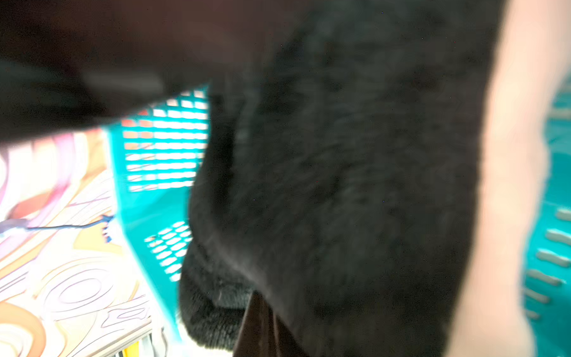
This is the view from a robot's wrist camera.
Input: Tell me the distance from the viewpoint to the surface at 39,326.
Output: The distance from the camera to the surface at 39,326 is 0.424 m.
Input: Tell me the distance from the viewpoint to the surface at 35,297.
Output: The distance from the camera to the surface at 35,297 is 0.400 m.
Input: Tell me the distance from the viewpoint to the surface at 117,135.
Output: The distance from the camera to the surface at 117,135 is 0.204 m.
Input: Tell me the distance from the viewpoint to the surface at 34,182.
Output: The distance from the camera to the surface at 34,182 is 0.334 m.
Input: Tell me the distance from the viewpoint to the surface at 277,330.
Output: The distance from the camera to the surface at 277,330 is 0.068 m.
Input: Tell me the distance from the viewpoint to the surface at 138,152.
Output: The distance from the camera to the surface at 138,152 is 0.222 m.
